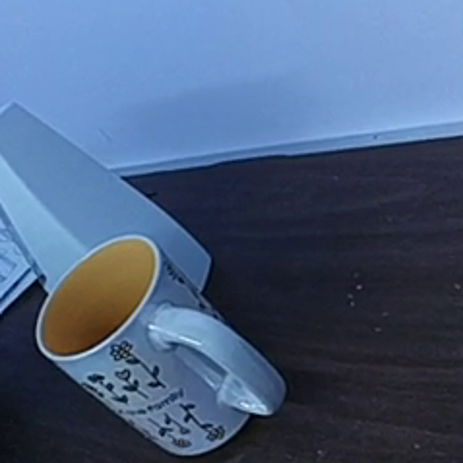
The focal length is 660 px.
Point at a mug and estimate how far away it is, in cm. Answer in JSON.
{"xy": [126, 328], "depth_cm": 31.7}
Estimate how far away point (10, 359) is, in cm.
56.2
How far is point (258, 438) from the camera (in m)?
0.38
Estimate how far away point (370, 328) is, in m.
0.40
